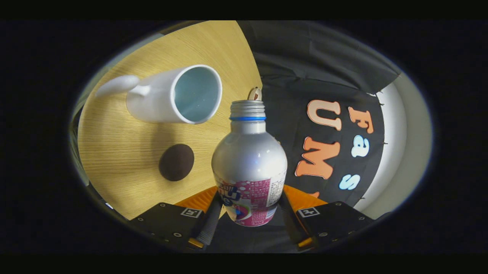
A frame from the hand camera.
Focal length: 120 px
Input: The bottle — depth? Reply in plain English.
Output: It's about 0.09 meters away.
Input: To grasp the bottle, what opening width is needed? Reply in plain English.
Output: I'd put it at 0.06 meters.
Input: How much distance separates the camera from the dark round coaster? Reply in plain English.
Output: The depth is 0.22 meters.
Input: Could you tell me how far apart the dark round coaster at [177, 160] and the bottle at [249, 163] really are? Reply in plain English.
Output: I get 0.20 meters.
